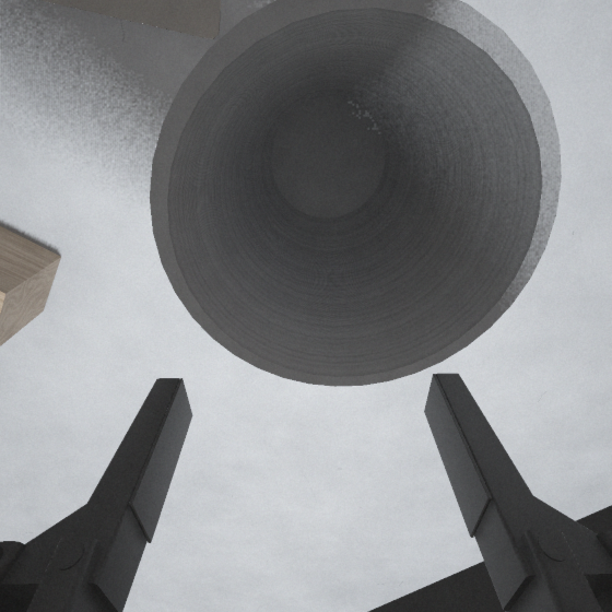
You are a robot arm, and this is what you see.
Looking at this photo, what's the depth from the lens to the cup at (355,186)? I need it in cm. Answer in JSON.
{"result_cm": 14.4}
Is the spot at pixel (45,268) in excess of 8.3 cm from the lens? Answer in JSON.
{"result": true}
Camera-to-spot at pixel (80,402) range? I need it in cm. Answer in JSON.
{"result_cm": 21.3}
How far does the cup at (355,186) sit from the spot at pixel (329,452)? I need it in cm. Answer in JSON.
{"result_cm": 17.3}
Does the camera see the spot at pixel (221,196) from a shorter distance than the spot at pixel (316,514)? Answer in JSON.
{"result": true}
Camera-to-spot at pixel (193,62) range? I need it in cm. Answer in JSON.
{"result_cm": 12.7}
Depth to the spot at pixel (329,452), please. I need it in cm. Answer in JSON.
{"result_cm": 23.6}
